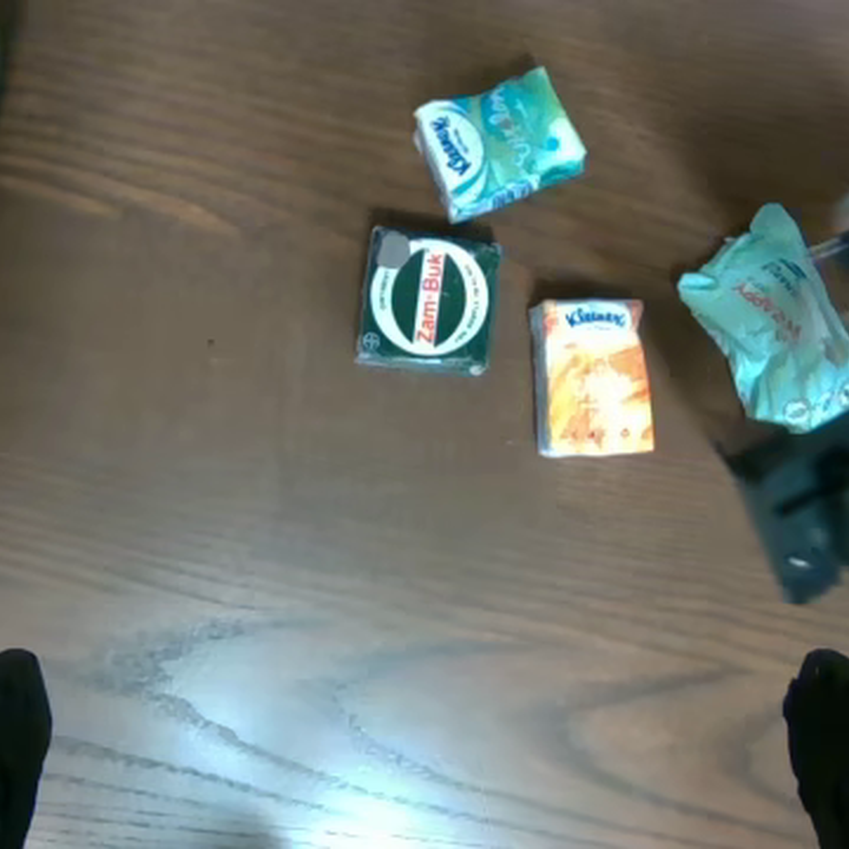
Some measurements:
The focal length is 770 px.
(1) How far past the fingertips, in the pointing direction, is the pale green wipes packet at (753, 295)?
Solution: About 11.4 in
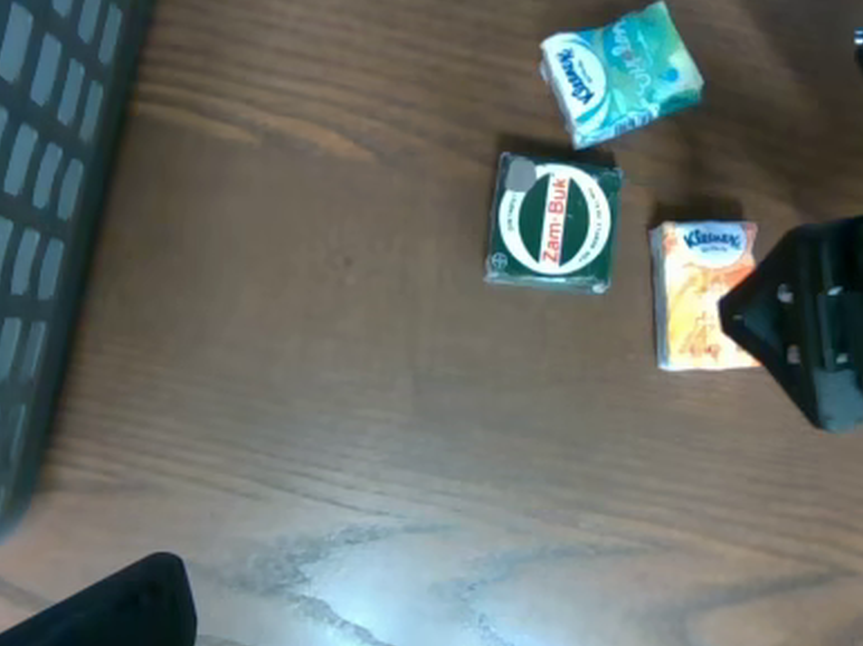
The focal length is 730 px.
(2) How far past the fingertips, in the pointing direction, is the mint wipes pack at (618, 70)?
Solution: About 12.2 in
